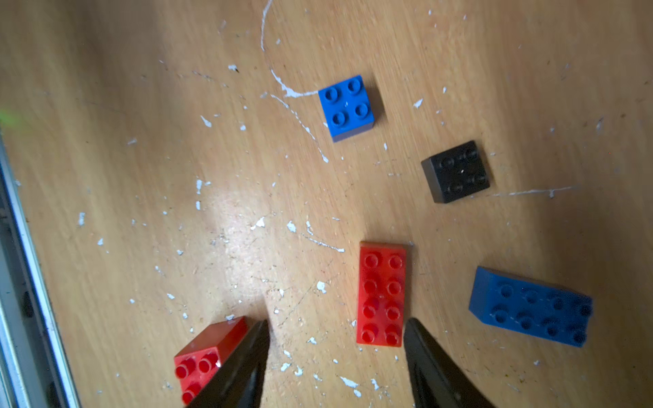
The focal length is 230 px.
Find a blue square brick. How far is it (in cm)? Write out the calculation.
Position in the image: (343, 98)
Endpoints: (325, 116), (369, 101)
Apparent span = sqrt((369 - 325)^2 + (116 - 101)^2) = 46 px
Real span ≈ 3.1 cm
Depth = focal length * real span / apparent span = 230 * 3.1 / 46 = 15.5 cm
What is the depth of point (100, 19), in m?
0.190
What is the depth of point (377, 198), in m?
0.174
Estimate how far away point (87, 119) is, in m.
0.192
